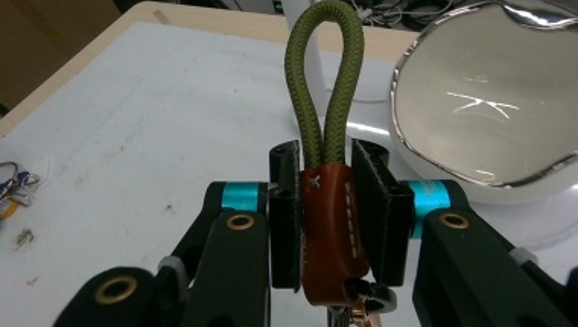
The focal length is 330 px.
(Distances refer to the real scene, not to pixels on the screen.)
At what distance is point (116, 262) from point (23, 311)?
0.09m

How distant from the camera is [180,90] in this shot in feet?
1.35

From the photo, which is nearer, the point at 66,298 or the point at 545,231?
the point at 545,231

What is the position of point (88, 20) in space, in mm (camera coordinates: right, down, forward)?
(-1014, -726, 1656)

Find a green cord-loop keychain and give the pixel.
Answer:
(324,104)

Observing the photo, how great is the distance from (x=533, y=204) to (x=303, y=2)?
0.22 m

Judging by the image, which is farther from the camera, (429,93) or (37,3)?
(37,3)

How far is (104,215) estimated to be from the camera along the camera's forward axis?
0.33 m

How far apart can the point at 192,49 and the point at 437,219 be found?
457mm

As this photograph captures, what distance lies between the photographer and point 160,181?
336 millimetres

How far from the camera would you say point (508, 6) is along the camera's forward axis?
0.20 metres

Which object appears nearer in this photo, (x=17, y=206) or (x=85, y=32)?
(x=17, y=206)

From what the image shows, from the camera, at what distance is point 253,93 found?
37.9 cm

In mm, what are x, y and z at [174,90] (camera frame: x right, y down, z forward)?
(-145, -92, 415)

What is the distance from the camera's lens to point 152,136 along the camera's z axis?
0.38 m

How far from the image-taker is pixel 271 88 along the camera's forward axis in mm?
377

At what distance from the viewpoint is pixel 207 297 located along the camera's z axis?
0.168ft

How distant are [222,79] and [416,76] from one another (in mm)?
245
